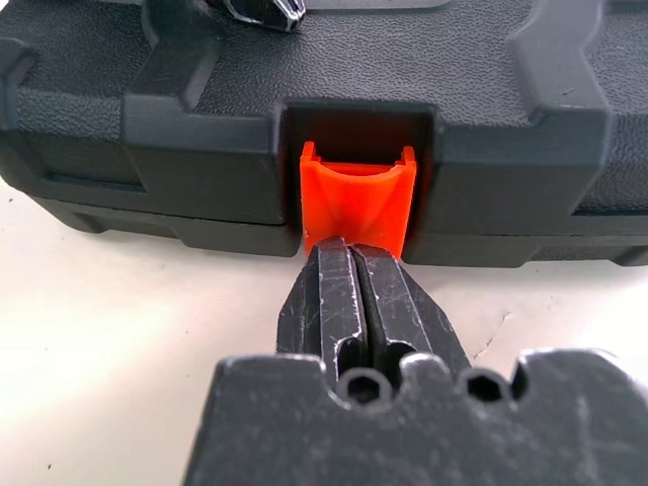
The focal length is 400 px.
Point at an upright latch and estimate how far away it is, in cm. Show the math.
Location: (358, 196)
Opposite edges: (301, 197), (411, 202)
Size in the image = √((411 − 301)² + (202 − 197)²) = 110 px
True size ≈ 2.7 cm
Distance from the camera = focal length × true size / size in the image = 400 × 2.7 / 110 = 9.8 cm
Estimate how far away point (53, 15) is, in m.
0.119
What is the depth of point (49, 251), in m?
0.151
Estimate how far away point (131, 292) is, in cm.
14.1
